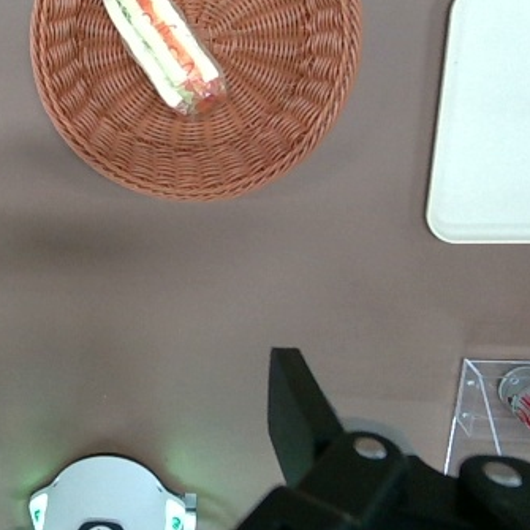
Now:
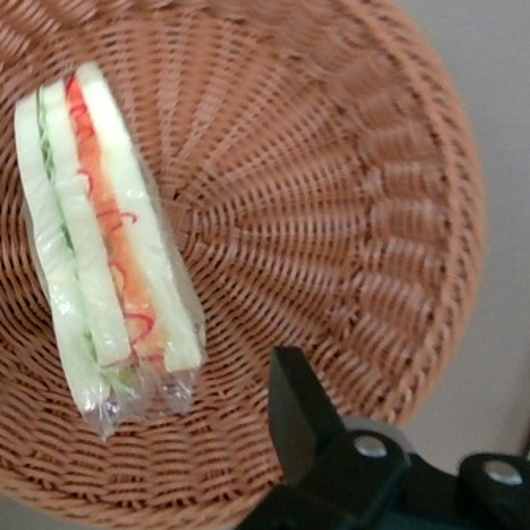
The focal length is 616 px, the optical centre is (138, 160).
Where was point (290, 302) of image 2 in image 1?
[274, 64]
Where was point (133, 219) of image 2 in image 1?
[174, 27]
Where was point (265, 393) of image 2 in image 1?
[275, 119]
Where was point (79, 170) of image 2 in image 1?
[143, 13]
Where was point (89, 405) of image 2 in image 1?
[174, 104]
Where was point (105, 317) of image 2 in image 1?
[172, 69]
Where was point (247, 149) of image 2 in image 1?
out of view
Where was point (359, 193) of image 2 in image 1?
out of view
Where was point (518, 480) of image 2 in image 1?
on the gripper
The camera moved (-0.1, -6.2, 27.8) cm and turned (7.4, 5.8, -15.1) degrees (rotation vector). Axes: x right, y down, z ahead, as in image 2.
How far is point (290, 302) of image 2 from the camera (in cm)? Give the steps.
Match in image 1: (274, 64)
Lens distortion: small
Without the rotation = (274, 64) rotated by (-7.4, -5.8, 15.1) degrees = (219, 174)
Shift in y = 174 - 302 = -128 px
Pixels from centre = 174 - 160 = 14 px
Depth = (focal length * move down - pixels from centre * move ahead) / shift = (616 * (-6.2) - 14 * 27.8) / (-128) = (-3819.2 - 389.2) / (-128) = -4208.4 / (-128) = 32.9 cm
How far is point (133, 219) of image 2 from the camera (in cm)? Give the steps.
Match in image 1: (174, 27)
Lens distortion: small
Without the rotation = (174, 27) rotated by (-7.4, -5.8, 15.1) degrees = (135, 113)
Shift in y = 113 - 219 = -106 px
Pixels from centre = 113 - 160 = -47 px
Depth = (focal length * move down - pixels from centre * move ahead) / shift = (616 * (-6.2) - (-47) * 27.8) / (-106) = (-3819.2 - (-1306.6)) / (-106) = -2512.6 / (-106) = 23.7 cm
